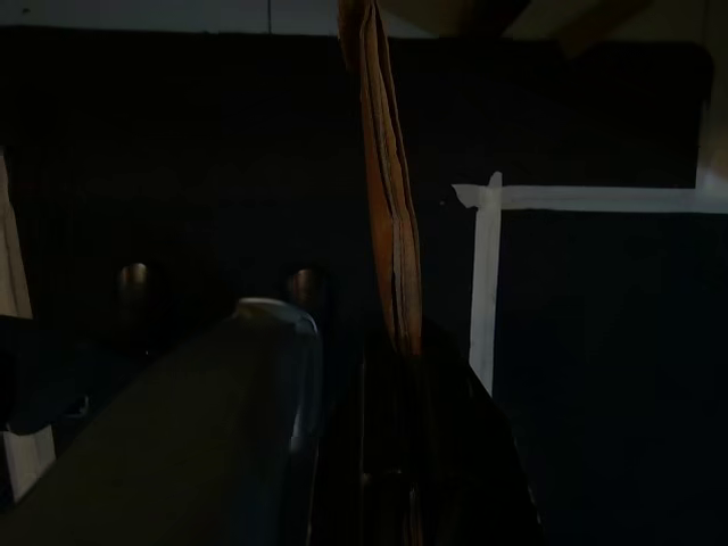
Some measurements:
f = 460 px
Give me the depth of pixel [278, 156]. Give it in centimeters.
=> 60.7
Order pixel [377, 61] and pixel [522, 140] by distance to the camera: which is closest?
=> pixel [377, 61]
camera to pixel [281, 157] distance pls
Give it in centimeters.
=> 60.7
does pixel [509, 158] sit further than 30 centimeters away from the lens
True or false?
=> True
